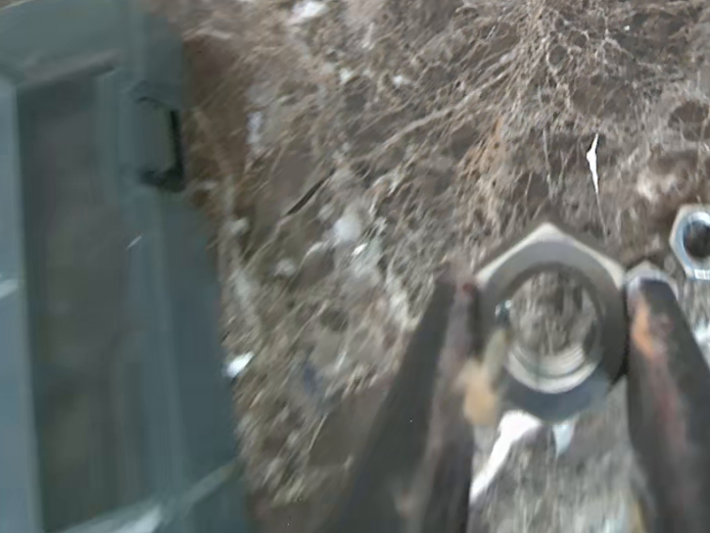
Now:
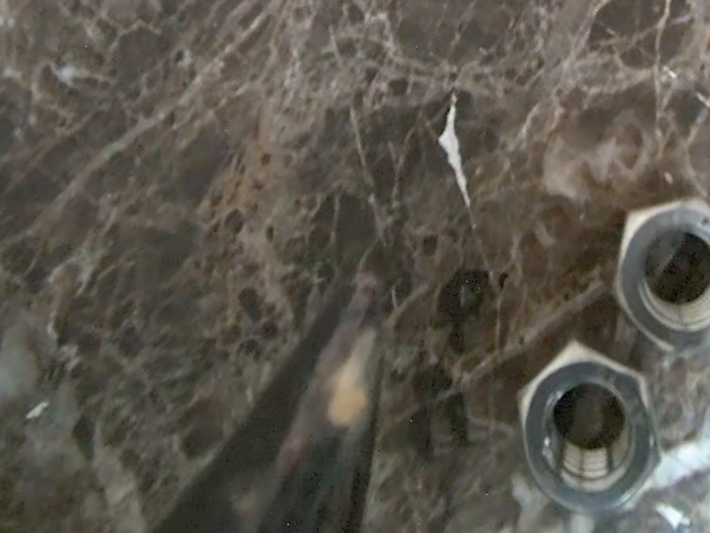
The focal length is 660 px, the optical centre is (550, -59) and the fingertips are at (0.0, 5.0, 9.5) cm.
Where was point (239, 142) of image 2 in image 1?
[483, 134]
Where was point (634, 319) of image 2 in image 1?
[679, 260]
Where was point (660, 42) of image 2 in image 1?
[703, 131]
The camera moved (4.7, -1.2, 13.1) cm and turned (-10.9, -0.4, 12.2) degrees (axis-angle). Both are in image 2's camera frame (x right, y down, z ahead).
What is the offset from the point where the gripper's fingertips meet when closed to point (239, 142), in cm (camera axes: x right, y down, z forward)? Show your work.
In image 1: (483, 134)
Lens distortion: small
Without the rotation = (483, 134) rotated by (10.9, 0.4, -12.2) degrees = (518, 13)
Shift in x = 518 - 239 = 279 px
Pixels from centre = 518 - 550 = -32 px
Depth = (focal length * move right - pixels from centre * move ahead) / shift = (660 * 4.7 - (-32) * 13.1) / 279 = (3102 - (-419.2)) / 279 = 3521.2 / 279 = 12.6 cm
Right of the camera ~ -5.9 cm
Down from the camera ~ 3.6 cm
From the fingertips = (right, down, depth) - fingertips = (-5.9, 3.6, 12.6) - (0.0, 5.0, 9.5) = (-5.9, -1.4, 3.1) cm
Between the fingers? no
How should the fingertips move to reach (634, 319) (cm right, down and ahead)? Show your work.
In image 1: (679, 260)
Lens distortion: small
Without the rotation = (679, 260) rotated by (10.9, 0.4, -12.2) degrees = (723, 86)
Shift in y = 86 - 319 = -233 px
Pixels from centre = 86 - (-59) = 145 px
Depth = (focal length * move down - pixels from centre * move ahead) / shift = (660 * (-1.2) - 145 * 13.1) / (-233) = (-792 - 1899.5) / (-233) = -2691.5 / (-233) = 11.6 cm
Right of the camera ~ 1.5 cm
Down from the camera ~ 6.3 cm
From the fingertips = (right, down, depth) - fingertips = (1.5, 6.3, 11.6) - (0.0, 5.0, 9.5) = (1.5, 1.3, 2.1) cm
Between the fingers? no
